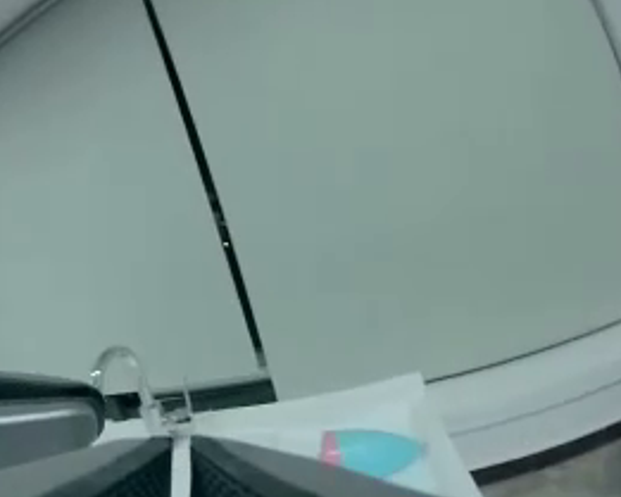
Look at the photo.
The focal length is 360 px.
Query: depth of the spot at <443, 112>
Result: 137 cm
Query: Measure the straight-line distance from the spot at <443, 112> to the spot at <91, 79>.
Result: 148 cm
Query: how far is the spot at <246, 153> from the spot at <3, 291> in real life
Result: 152 cm
Query: How far into the scene is the spot at <300, 3>, counting from the camera?
Result: 132 cm
Query: How far off is the spot at <320, 310> from the spot at <334, 105>?
Result: 78 cm
Query: Along the viewing direction, how far away is the spot at <3, 291>?
Result: 145 cm
Query: The spot at <334, 105> — depth?
Result: 136 cm
